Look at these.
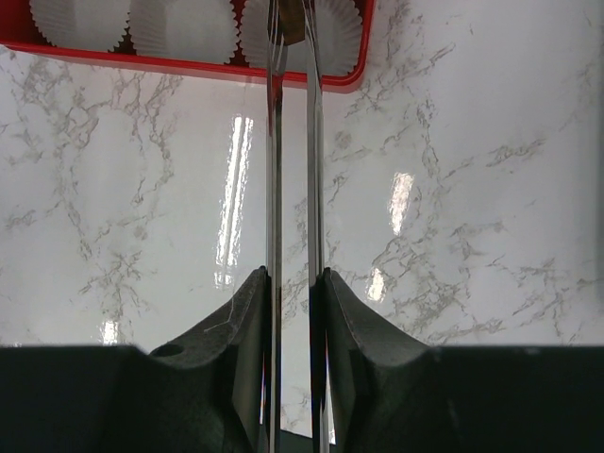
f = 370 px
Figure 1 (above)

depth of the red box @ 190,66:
224 millimetres.
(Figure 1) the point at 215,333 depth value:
85 millimetres.
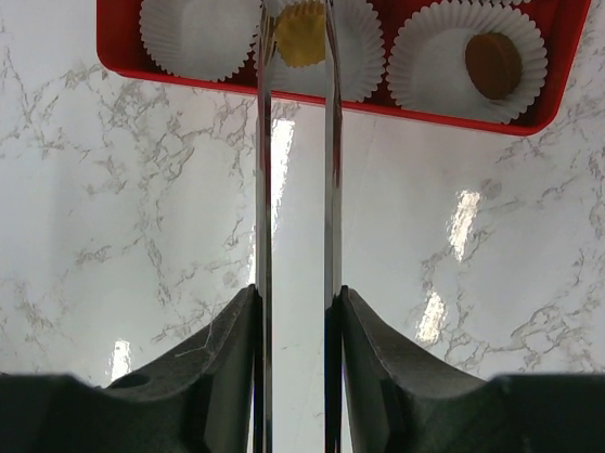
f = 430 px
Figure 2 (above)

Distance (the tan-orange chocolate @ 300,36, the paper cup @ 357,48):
103 millimetres.
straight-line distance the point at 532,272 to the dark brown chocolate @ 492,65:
132 millimetres.
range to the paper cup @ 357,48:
253 millimetres.
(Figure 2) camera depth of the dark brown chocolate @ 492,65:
235 millimetres.
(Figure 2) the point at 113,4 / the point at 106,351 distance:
276 millimetres.
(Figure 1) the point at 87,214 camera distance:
331 millimetres.
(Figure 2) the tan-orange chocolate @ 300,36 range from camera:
161 millimetres.
